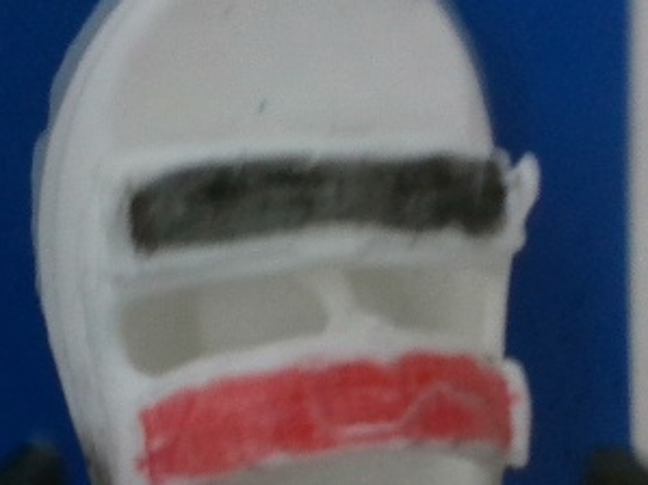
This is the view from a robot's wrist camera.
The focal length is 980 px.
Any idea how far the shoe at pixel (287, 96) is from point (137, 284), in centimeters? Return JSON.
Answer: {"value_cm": 3.0}
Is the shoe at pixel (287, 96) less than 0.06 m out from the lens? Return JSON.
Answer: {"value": false}
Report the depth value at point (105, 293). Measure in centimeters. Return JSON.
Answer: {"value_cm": 10.6}
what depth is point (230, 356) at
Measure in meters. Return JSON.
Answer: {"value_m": 0.104}
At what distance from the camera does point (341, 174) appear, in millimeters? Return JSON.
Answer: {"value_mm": 109}
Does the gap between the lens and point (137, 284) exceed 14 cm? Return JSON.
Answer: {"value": false}
